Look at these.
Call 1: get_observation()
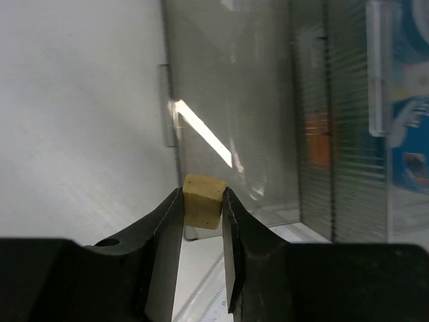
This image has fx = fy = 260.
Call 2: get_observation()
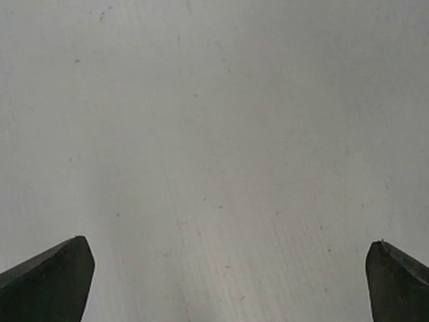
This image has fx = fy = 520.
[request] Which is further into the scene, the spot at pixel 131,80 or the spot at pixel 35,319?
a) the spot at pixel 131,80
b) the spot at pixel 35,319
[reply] a) the spot at pixel 131,80
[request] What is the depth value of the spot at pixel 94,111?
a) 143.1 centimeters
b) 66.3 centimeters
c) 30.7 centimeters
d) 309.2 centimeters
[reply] c) 30.7 centimeters
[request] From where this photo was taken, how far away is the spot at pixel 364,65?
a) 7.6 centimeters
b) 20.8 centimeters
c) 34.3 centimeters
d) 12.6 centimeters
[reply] c) 34.3 centimeters
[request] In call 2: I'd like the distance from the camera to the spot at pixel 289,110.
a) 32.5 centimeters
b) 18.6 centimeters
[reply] a) 32.5 centimeters
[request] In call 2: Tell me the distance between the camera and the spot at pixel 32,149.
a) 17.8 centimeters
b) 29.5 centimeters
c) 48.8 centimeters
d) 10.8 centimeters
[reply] b) 29.5 centimeters
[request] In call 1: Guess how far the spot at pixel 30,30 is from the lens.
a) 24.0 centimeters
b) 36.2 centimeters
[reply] a) 24.0 centimeters
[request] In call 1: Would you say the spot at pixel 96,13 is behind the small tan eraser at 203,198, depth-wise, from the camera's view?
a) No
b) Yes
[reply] b) Yes
